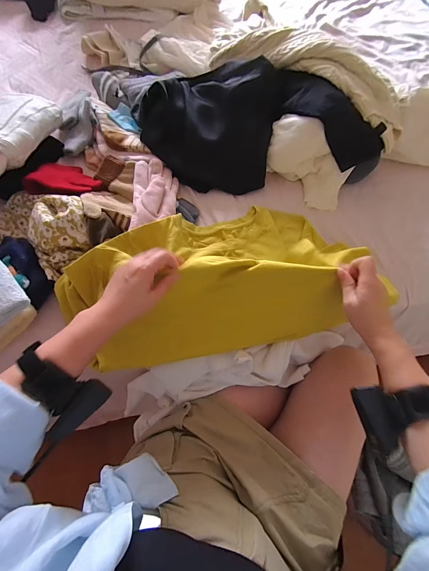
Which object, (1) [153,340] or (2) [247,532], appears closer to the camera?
(2) [247,532]

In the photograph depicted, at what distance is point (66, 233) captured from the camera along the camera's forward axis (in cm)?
45.8

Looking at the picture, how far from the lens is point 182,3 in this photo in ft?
2.987

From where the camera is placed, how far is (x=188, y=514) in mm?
351

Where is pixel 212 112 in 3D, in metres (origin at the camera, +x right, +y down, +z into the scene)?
(-0.005, -0.367, 0.602)

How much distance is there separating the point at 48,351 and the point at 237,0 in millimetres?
1278

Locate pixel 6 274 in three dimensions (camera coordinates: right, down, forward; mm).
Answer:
(-310, -17, 424)

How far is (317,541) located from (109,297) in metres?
0.431

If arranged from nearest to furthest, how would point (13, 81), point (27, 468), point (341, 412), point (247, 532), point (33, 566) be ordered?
point (33, 566), point (27, 468), point (247, 532), point (341, 412), point (13, 81)

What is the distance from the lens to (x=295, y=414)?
50.1 cm

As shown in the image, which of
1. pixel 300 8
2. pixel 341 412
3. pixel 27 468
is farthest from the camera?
pixel 300 8

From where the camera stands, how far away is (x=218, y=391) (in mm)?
510

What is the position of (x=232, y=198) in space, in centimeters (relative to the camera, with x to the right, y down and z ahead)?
(3.8, -18.7, 60.9)

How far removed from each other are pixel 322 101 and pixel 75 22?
2.829ft

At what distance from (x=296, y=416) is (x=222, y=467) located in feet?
0.521

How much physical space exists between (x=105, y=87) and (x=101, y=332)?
2.144ft

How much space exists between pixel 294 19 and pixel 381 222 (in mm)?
843

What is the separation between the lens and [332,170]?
23.19 inches

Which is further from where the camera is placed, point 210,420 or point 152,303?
point 210,420

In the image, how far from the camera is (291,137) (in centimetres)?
57.1

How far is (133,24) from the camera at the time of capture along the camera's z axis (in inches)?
36.80

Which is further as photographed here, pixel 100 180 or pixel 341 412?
pixel 100 180

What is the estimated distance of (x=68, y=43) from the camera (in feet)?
2.719
